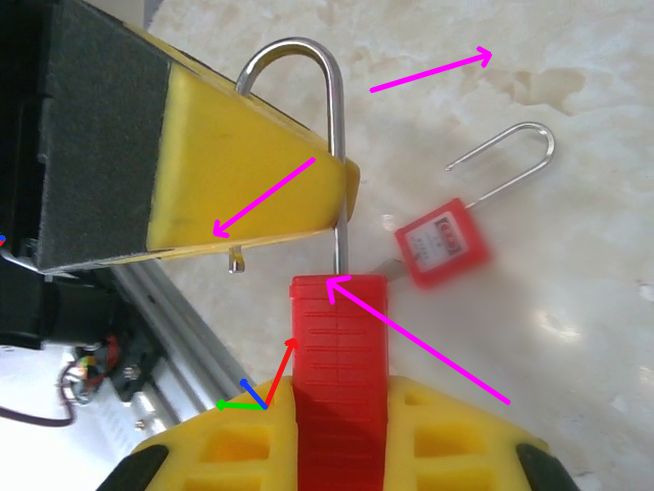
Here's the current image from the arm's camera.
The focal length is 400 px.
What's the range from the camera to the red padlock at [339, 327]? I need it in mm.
approx. 84mm
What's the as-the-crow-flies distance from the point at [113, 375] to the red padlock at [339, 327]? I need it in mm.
approx. 402mm
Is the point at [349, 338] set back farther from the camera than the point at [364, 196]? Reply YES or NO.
NO
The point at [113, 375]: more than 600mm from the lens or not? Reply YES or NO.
NO
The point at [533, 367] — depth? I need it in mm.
approx. 213mm
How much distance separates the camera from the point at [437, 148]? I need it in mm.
approx. 270mm
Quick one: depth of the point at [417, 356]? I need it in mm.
approx. 249mm
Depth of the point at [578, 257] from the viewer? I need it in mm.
approx. 212mm
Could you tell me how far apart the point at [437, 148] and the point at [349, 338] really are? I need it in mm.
approx. 217mm
